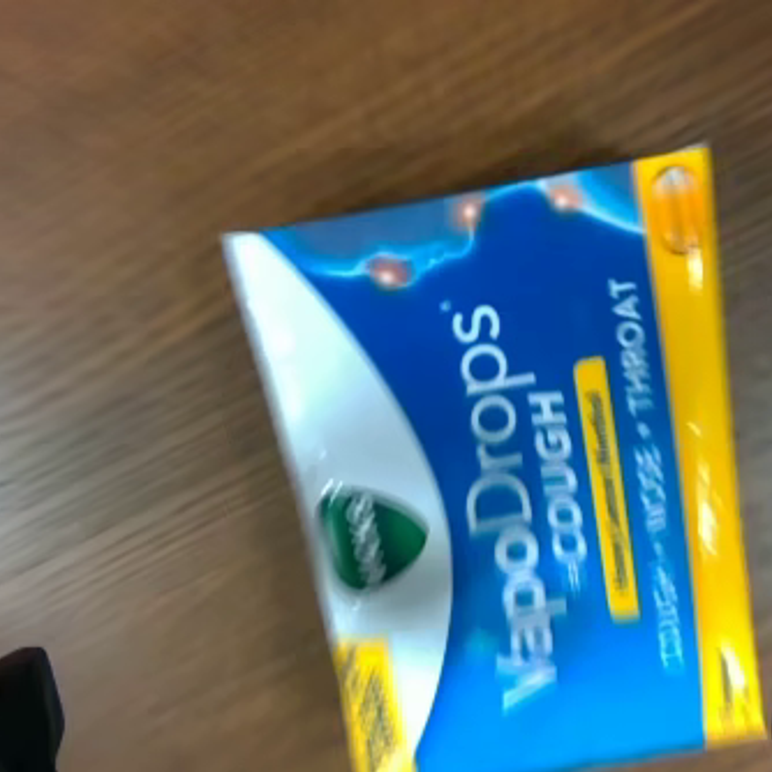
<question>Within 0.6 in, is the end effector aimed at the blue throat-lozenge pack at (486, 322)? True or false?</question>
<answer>false</answer>
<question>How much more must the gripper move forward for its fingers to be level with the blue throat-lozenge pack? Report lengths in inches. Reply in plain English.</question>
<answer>Roughly 2.0 in ahead of the tips.</answer>
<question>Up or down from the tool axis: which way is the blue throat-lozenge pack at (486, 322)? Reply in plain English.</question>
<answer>The gripper should go up.</answer>
